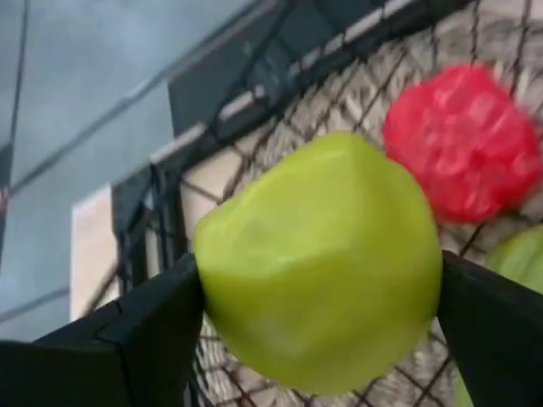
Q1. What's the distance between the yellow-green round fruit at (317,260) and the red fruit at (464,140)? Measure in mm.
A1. They're about 132 millimetres apart.

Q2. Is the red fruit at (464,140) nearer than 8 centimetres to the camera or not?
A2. No

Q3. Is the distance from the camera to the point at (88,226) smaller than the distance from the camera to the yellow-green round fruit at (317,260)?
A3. No

